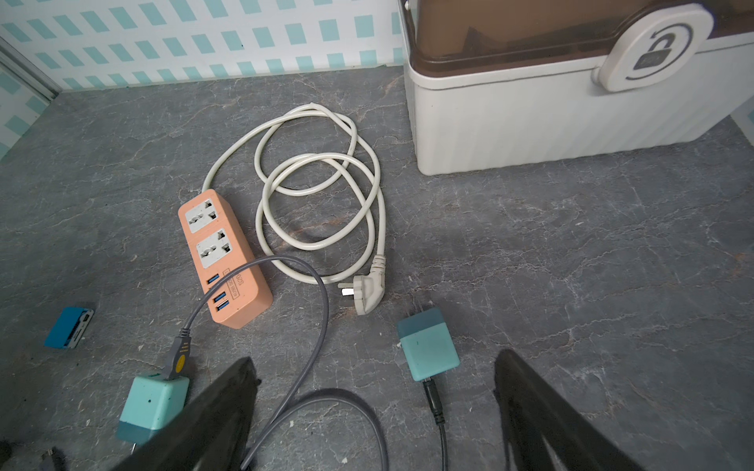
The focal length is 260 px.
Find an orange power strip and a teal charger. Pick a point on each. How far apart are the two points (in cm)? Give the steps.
Orange power strip: at (218, 244), depth ≈ 29.1 cm
Teal charger: at (428, 345), depth ≈ 22.1 cm
Gap in the image plane ≈ 22.9 cm
Depth gap = 29.1 − 22.1 = 7.0 cm
Distance = √(gap in the image plane² + depth gap²) = √(22.9² + 7.0²) = 23.9 cm
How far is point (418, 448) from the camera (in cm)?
21.2
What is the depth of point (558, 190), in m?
0.299
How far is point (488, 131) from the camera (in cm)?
26.2
